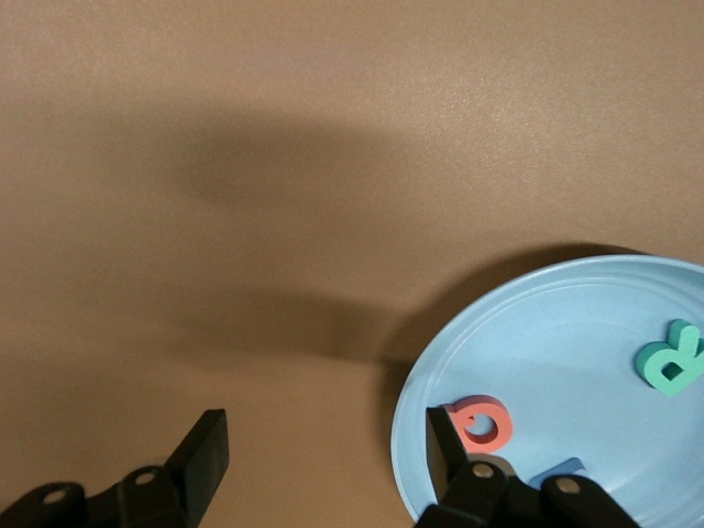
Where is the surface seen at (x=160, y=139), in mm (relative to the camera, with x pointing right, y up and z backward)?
(-92, 60, -200)

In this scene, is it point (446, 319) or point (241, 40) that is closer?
point (241, 40)

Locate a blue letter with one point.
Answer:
[561,471]

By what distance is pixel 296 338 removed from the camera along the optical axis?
0.23 meters

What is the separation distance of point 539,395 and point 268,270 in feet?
0.51

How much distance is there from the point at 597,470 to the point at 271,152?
0.797 ft

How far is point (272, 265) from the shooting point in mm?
214

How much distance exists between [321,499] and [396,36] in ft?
0.83

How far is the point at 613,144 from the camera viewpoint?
189mm

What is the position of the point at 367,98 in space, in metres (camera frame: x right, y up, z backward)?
(0.006, 0.075, -0.190)

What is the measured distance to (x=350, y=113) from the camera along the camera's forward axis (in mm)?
192

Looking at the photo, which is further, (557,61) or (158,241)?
(158,241)

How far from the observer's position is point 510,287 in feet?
0.61

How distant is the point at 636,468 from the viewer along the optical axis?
0.759 ft

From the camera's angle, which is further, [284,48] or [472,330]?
[472,330]

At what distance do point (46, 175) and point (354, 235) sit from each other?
0.15 m

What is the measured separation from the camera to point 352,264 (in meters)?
0.21

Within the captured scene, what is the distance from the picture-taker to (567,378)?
21.9 cm
